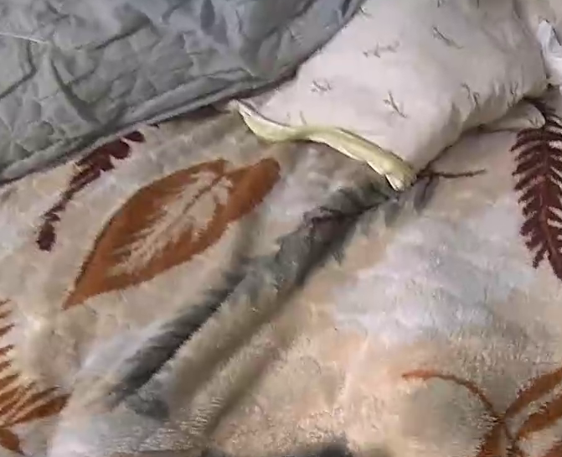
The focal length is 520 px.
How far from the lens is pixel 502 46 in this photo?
14.41 inches

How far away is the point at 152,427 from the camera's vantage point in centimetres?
19.9

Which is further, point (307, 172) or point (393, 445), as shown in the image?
point (307, 172)

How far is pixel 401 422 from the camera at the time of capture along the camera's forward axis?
19.1 cm

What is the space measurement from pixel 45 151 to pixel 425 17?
344 millimetres

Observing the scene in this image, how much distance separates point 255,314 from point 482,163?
0.198 metres

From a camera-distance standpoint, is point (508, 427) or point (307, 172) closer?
point (508, 427)

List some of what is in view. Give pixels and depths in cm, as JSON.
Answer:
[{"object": "cream pillow", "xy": [426, 62], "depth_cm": 33.6}, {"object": "blanket", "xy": [376, 305], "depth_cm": 25.0}, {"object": "grey pillow", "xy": [91, 12], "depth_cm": 39.2}]

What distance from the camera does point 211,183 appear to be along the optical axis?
0.385 meters

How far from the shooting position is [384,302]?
0.249 metres

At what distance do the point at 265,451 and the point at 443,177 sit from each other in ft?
0.707

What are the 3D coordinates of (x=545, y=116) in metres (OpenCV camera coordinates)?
(0.215, -0.106, 0.387)

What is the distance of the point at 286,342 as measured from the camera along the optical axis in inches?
9.87

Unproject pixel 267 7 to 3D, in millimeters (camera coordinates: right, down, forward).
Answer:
(-11, -174, 375)

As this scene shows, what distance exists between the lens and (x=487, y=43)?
1.168ft

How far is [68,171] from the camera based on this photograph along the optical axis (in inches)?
17.30

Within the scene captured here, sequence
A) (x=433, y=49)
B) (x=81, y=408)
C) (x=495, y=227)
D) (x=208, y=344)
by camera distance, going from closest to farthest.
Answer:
(x=81, y=408)
(x=208, y=344)
(x=495, y=227)
(x=433, y=49)

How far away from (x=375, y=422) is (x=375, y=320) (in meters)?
0.055
